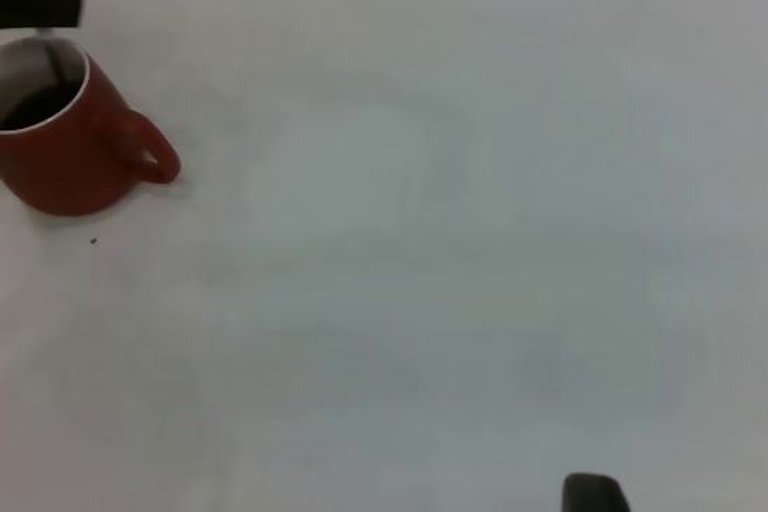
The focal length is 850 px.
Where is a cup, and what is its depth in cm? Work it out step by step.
Location: (63, 150)
Opposite edges: (90, 56), (90, 213)
Size in the image = 213 - 56 = 157 px
Real size ≈ 10.5 cm
Depth = focal length * real size / size in the image = 850 * 10.5 / 157 = 56.8 cm
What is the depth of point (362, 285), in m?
0.547
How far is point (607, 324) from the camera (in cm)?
52.8
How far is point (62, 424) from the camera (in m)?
0.504
